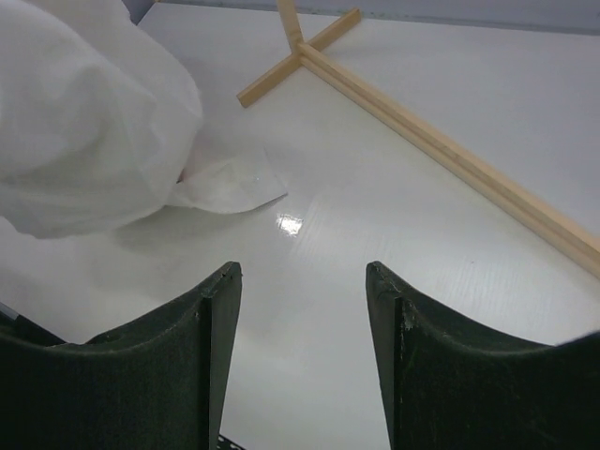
**Estimate the true distance between the spot at (298, 112) and the spot at (336, 413). Measure in inches.**
17.8

**Find the distance between the spot at (507, 315) and the camera. Measure in inches.**
16.3

**What's the camera depth reading for the spot at (551, 239) in inches?**
16.8

**depth of the spot at (298, 112)
Measure in inches.**
24.1

**For this image, determine the depth of the spot at (222, 188). Measure in inches.**
22.8

**Say whether the spot at (470, 196) sits closer to the lens than the spot at (336, 413) does.**
No

**What's the spatial distance between the spot at (551, 239) and the spot at (507, 315) in inches?**
4.2

